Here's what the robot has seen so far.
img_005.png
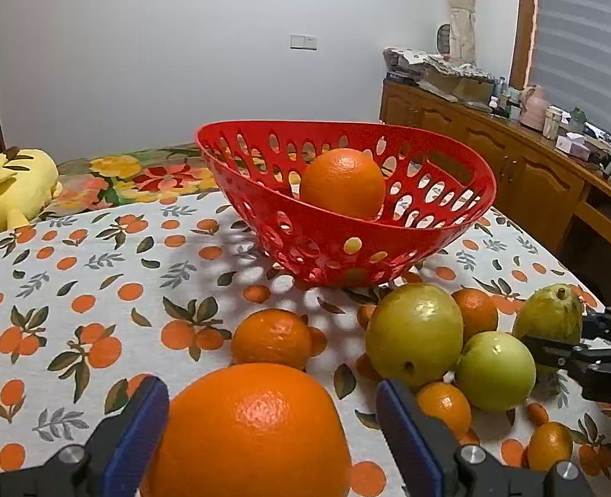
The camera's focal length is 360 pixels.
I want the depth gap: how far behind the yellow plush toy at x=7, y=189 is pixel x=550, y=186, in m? 0.580
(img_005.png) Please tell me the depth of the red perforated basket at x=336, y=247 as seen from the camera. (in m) 0.212
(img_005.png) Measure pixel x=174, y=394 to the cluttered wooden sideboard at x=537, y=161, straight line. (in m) 1.603
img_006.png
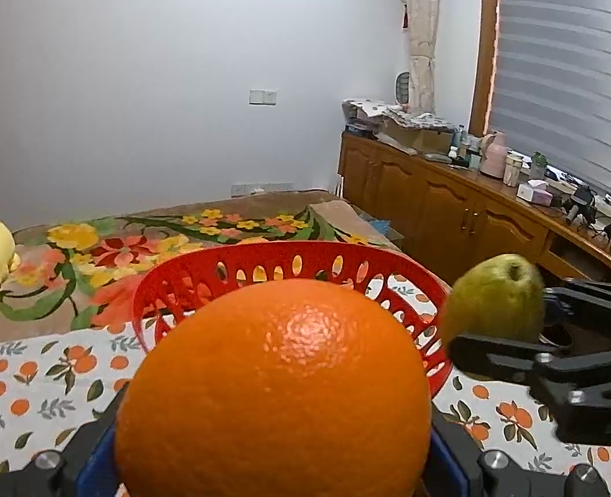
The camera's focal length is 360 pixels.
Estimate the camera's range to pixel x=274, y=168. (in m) 2.300
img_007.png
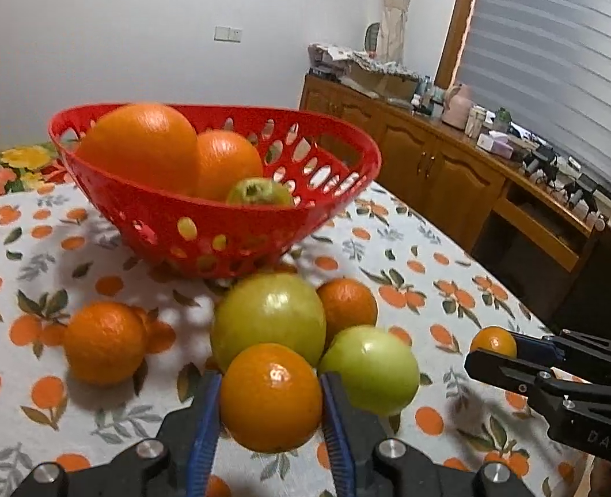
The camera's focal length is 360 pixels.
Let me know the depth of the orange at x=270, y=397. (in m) 0.098
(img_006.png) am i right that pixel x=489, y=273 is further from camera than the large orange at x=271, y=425 yep
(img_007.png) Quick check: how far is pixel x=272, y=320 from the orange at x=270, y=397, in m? 0.060
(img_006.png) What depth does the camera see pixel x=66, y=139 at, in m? 1.583
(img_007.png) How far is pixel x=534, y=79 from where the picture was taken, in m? 1.426
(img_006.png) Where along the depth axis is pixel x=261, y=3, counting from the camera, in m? 1.745
